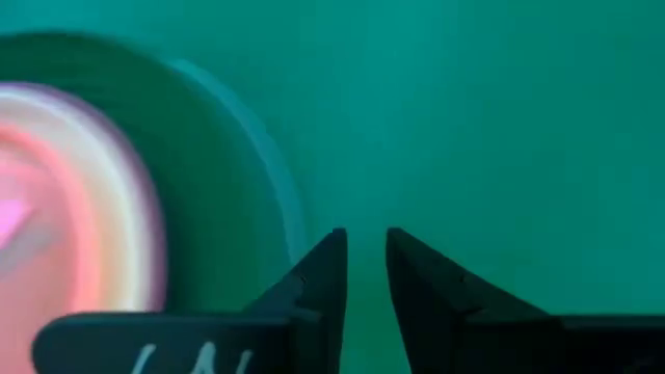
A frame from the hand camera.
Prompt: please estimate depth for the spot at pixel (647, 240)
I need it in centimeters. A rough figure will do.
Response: 15cm

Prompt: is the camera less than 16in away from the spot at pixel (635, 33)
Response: yes

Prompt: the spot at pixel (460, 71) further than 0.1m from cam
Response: yes

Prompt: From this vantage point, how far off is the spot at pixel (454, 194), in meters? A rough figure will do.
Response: 0.16m

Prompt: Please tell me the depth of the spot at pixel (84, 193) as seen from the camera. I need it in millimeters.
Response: 140mm

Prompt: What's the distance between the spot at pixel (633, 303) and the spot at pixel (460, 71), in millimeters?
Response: 134mm

